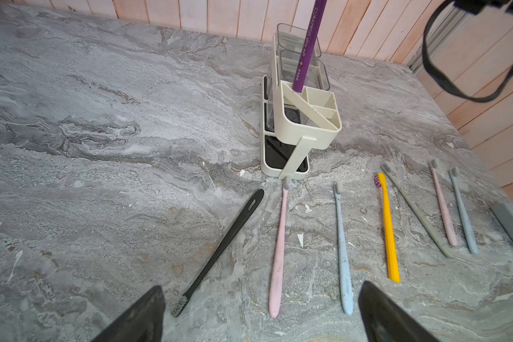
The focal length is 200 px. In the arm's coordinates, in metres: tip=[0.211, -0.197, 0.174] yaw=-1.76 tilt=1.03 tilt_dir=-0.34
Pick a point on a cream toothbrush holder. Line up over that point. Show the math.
Cream toothbrush holder: at (314, 101)
Where the gripper would land: (229, 300)
Gap right in the image ≈ 0.088 m
Gap up in the image ≈ 0.219 m
Image right, in the arm's axes = (cos(yaw), sin(yaw)) = (cos(-1.76), sin(-1.76)) = (-0.188, -0.982)
Image up, in the arm's axes = (-sin(yaw), cos(yaw)) = (0.982, -0.188)
Move = gap right * image right + gap up * image up = 0.088 * (-0.188, -0.982) + 0.219 * (0.982, -0.188) = (0.199, -0.128) m
Goal = tip + move = (0.211, -0.197) + (0.199, -0.128) = (0.410, -0.325) m
Length of the move = sqrt(0.199^2 + (-0.128)^2) = 0.237 m
Already lined up (within 0.02 m)? 0.237 >= 0.02, so no
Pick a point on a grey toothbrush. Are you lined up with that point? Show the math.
Grey toothbrush: at (443, 245)
Where the gripper would land: (229, 300)
Gap right in the image ≈ 0.359 m
Gap up in the image ≈ 0.075 m
Image right, in the arm's axes = (cos(yaw), sin(yaw)) = (cos(-1.76), sin(-1.76)) = (-0.188, -0.982)
Image up, in the arm's axes = (-sin(yaw), cos(yaw)) = (0.982, -0.188)
Move = gap right * image right + gap up * image up = 0.359 * (-0.188, -0.982) + 0.075 * (0.982, -0.188) = (0.006, -0.367) m
Goal = tip + move = (0.211, -0.197) + (0.006, -0.367) = (0.217, -0.564) m
Length of the move = sqrt(0.006^2 + (-0.367)^2) = 0.367 m
Lined up (within 0.02 m)? 0.367 >= 0.02, so no
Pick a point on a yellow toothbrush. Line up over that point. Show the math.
Yellow toothbrush: at (380, 178)
Where the gripper would land: (229, 300)
Gap right in the image ≈ 0.264 m
Gap up in the image ≈ 0.182 m
Image right, in the arm's axes = (cos(yaw), sin(yaw)) = (cos(-1.76), sin(-1.76)) = (-0.188, -0.982)
Image up, in the arm's axes = (-sin(yaw), cos(yaw)) = (0.982, -0.188)
Move = gap right * image right + gap up * image up = 0.264 * (-0.188, -0.982) + 0.182 * (0.982, -0.188) = (0.129, -0.293) m
Goal = tip + move = (0.211, -0.197) + (0.129, -0.293) = (0.340, -0.490) m
Length of the move = sqrt(0.129^2 + (-0.293)^2) = 0.320 m
Already lined up (within 0.02 m)? 0.320 >= 0.02, so no
